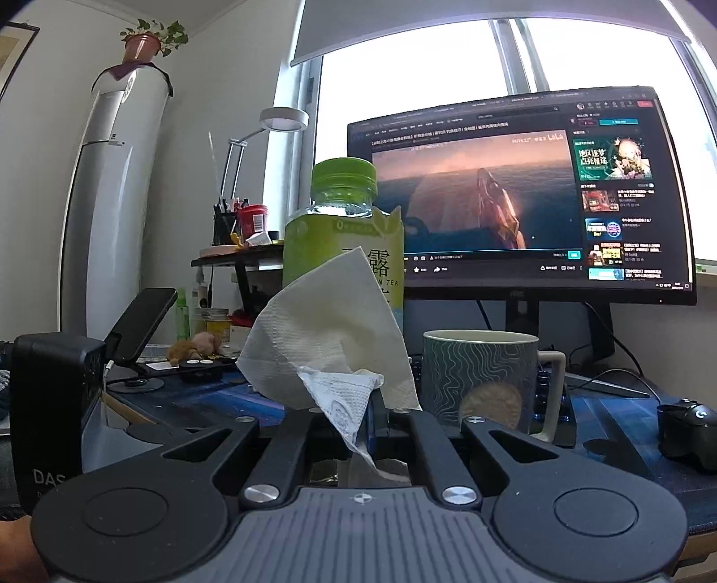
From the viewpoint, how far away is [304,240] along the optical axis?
0.531 feet

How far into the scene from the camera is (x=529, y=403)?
18.8cm

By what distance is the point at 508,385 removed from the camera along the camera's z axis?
179 mm

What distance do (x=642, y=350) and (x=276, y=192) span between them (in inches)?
39.91

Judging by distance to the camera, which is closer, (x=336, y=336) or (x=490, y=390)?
(x=336, y=336)

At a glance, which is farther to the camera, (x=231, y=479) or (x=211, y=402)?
(x=211, y=402)

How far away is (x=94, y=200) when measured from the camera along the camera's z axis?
740 mm

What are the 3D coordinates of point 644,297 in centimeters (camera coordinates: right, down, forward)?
(39.2, -2.9, 33.6)

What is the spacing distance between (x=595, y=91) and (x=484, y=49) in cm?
55.3

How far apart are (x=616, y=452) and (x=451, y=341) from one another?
0.180 m

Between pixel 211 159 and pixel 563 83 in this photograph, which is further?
pixel 211 159

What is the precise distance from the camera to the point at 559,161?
1.303 ft

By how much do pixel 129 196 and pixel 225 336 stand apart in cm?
68.0

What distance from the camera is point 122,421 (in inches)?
11.88

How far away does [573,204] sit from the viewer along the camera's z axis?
394 millimetres

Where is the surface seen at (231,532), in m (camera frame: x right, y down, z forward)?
(-0.021, 0.035, 0.044)

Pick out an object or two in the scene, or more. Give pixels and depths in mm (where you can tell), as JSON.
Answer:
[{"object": "patterned mug", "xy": [484, 372], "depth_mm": 180}, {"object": "mouse", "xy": [690, 426]}, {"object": "cluttered shelf", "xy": [238, 256], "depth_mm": 649}, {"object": "tissue", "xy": [327, 332], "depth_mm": 119}, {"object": "lit monitor", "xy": [516, 193], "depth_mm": 443}, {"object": "stand", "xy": [139, 328], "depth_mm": 369}]

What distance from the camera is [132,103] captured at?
761 mm
